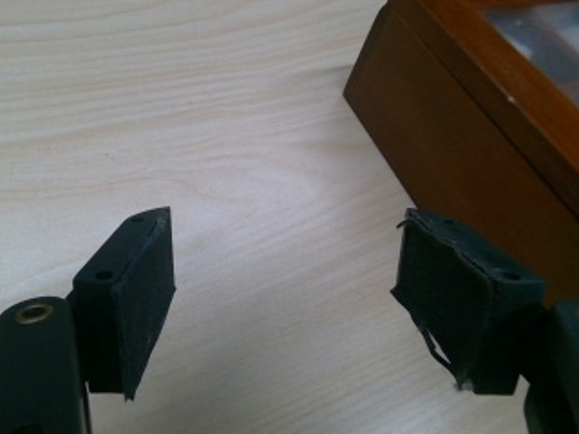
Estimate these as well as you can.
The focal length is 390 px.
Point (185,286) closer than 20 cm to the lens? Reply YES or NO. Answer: YES
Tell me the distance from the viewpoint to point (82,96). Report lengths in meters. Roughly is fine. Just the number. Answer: 0.17
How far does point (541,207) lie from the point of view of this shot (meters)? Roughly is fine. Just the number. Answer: 0.13
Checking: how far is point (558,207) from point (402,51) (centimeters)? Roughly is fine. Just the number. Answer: 8
